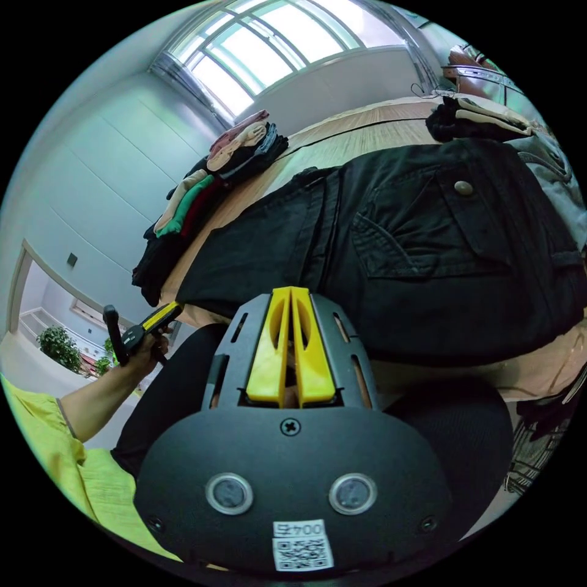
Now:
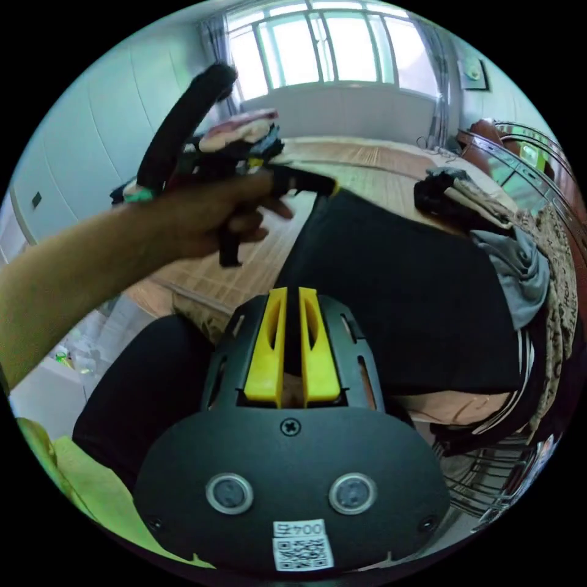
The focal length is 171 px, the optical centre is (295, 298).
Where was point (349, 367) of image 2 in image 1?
moved
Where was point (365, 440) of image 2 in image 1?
on the gripper
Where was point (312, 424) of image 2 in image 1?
on the gripper
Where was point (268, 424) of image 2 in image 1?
on the gripper
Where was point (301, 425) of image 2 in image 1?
on the gripper
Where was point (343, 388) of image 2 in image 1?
on the gripper
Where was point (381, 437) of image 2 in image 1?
on the gripper
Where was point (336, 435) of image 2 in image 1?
on the gripper
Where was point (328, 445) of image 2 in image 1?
on the gripper
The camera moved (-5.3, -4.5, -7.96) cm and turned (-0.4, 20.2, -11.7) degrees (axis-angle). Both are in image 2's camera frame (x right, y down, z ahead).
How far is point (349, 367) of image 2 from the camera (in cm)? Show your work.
In image 1: it moved, so can't triangulate
Depth ≈ 6.9 cm
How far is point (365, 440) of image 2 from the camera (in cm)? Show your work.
In image 1: it moves with the camera, so can't triangulate
Depth ≈ 3.9 cm
